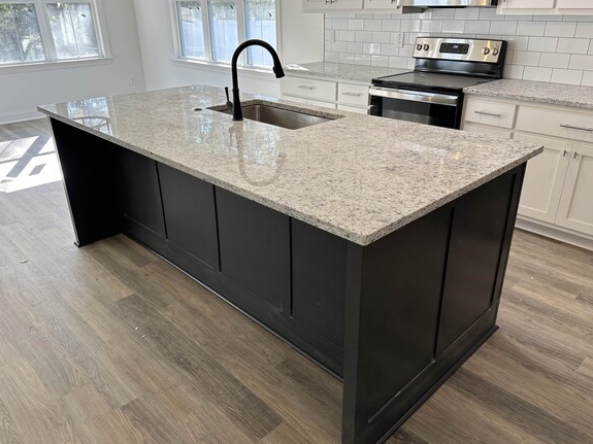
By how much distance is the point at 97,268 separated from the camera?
2.79 metres

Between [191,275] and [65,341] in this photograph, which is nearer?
[65,341]

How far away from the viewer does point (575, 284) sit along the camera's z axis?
8.38 ft

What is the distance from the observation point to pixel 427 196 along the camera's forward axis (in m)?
1.34

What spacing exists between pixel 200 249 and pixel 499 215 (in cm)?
144

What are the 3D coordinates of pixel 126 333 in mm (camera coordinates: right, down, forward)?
(-820, 536, 2226)

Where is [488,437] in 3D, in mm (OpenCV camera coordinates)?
(683, 767, 1660)

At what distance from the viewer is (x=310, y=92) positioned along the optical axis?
401cm

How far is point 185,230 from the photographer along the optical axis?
8.18 ft

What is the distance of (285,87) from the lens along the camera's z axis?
167 inches

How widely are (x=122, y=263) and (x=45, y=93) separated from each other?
4930 millimetres

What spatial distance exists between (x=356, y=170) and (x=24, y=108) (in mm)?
6420

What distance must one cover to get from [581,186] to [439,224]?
1742mm

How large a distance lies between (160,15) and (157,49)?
1.73ft

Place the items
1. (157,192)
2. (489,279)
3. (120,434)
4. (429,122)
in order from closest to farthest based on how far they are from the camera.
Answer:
(120,434)
(489,279)
(157,192)
(429,122)

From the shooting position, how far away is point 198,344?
7.03ft

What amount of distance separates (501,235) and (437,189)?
0.71m

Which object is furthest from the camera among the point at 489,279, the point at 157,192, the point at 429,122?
the point at 429,122

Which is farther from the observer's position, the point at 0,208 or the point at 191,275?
the point at 0,208

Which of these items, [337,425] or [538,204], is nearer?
[337,425]

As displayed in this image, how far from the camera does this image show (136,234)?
3042 millimetres

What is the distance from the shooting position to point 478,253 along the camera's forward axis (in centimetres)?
183

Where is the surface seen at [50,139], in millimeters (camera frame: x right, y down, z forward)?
(-2976, -997, 5549)
